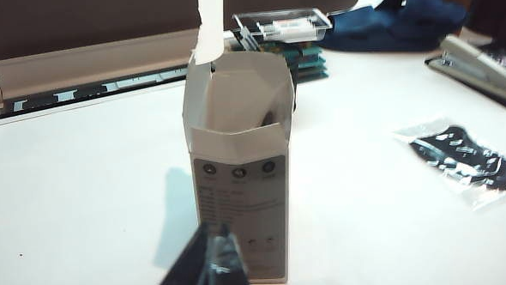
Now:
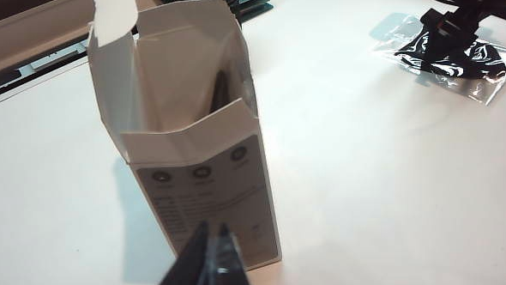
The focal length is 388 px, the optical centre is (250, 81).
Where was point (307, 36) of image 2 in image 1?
[353, 107]
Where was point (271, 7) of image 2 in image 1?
[326, 76]
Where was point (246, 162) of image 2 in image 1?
[273, 176]
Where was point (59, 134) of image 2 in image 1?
[130, 139]
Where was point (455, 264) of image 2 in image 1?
out of view
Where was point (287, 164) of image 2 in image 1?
[309, 208]
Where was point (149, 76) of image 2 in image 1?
[214, 103]
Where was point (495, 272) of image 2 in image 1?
out of view
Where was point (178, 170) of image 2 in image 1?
[223, 166]
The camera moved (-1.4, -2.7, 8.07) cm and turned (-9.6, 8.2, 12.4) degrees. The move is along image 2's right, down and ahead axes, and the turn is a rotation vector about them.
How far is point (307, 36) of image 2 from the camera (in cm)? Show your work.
In image 1: (353, 107)
Lens distortion: small
With the camera's turn undone = (353, 107) rotated by (9.6, -8.2, -12.4) degrees = (292, 26)
Disparity in x = 292 - 307 = -15 px
Pixels from centre = 292 - 250 = 42 px
Depth = (focal length * move right - pixels from centre * move ahead) / disparity = (388 * (-1.4) - 42 * 8.07) / (-15) = (-543.2 - 338.94) / (-15) = -882.14 / (-15) = 58.8 cm
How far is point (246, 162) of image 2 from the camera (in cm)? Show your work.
In image 1: (273, 176)
Lens distortion: small
With the camera's turn undone = (273, 176) rotated by (9.6, -8.2, -12.4) degrees = (230, 109)
Disparity in y = 109 - 162 = -53 px
Pixels from centre = 109 - 81 = 28 px
Depth = (focal length * move down - pixels from centre * move ahead) / disparity = (388 * (-2.7) - 28 * 8.07) / (-53) = (-1047.6 - 225.96) / (-53) = -1273.56 / (-53) = 24.0 cm
